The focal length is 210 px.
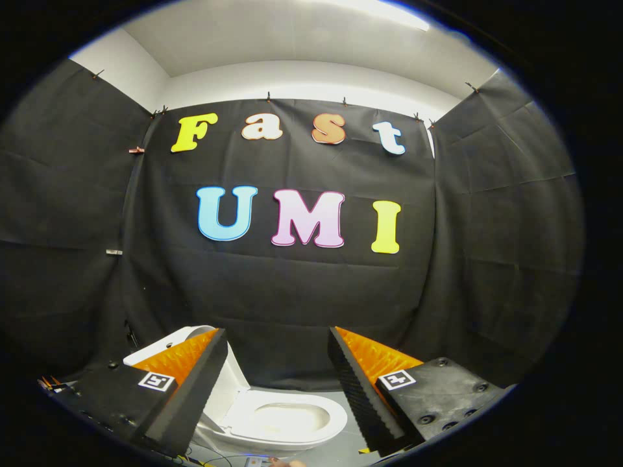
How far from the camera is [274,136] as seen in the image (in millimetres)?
1176

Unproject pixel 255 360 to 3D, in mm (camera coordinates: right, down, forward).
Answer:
(-271, 774, 905)

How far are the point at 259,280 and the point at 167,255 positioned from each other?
20.80 inches

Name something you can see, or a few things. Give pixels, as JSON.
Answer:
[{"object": "lid", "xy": [233, 383]}, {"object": "seat", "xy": [313, 431]}, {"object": "toilet", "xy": [276, 416]}]

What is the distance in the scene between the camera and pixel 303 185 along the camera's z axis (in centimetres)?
110.9

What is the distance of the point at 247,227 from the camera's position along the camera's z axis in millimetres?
1018

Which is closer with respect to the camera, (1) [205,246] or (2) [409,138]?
(1) [205,246]

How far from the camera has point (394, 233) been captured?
3.647 ft

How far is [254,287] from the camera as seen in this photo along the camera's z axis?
0.967 meters

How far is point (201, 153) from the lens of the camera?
1089 millimetres

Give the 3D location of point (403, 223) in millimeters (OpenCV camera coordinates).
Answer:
(529, -69, 1133)

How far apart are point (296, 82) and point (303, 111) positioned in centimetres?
53.2

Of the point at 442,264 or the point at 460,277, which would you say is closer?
the point at 460,277

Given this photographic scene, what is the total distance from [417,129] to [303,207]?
1.260m

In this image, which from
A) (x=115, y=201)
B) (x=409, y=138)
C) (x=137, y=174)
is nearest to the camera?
(x=115, y=201)

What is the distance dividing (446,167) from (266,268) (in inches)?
53.88

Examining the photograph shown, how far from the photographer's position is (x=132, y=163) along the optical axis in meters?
0.986

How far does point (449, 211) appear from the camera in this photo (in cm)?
110.0
